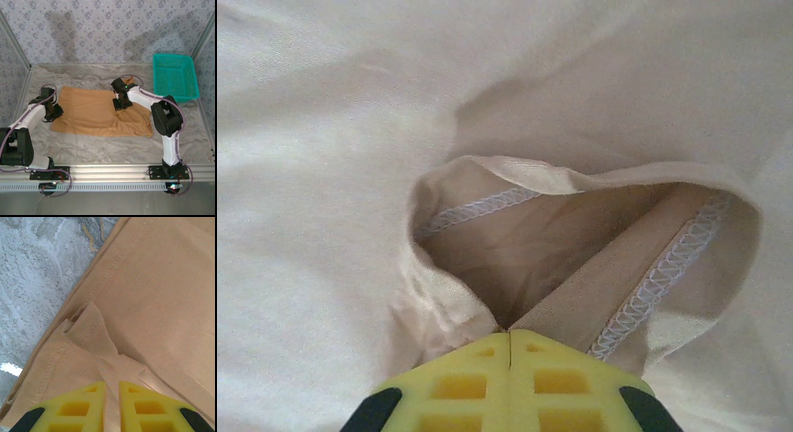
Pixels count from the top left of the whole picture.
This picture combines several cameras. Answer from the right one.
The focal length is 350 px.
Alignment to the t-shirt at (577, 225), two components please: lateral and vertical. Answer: Right: 2.1 centimetres, then up: 2.4 centimetres.
